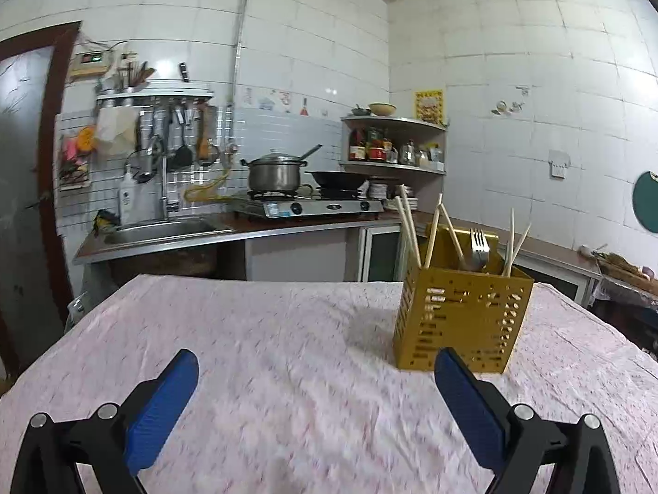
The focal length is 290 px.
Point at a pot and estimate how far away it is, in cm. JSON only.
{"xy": [274, 172], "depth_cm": 121.6}
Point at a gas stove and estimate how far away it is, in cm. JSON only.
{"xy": [269, 207], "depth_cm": 111.6}
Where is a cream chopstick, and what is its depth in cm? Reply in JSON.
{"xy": [434, 226], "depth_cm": 33.4}
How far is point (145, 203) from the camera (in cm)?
120.5
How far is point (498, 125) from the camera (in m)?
1.413
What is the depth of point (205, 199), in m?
1.391
